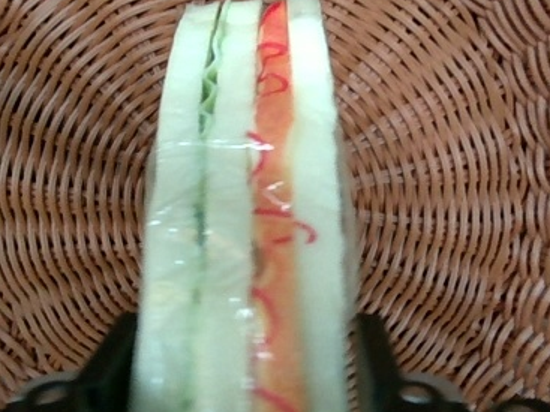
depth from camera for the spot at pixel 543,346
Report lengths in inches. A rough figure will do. The spot at pixel 543,346 sits about 8 inches away.
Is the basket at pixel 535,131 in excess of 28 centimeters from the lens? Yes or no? No
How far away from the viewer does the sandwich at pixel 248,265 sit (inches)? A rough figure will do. I'd say 6 inches.
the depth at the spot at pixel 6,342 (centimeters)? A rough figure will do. Roughly 24 centimeters from the viewpoint.
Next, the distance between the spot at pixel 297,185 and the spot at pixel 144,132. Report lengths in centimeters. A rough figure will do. About 10 centimeters apart.
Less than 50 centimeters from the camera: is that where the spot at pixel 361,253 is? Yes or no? Yes
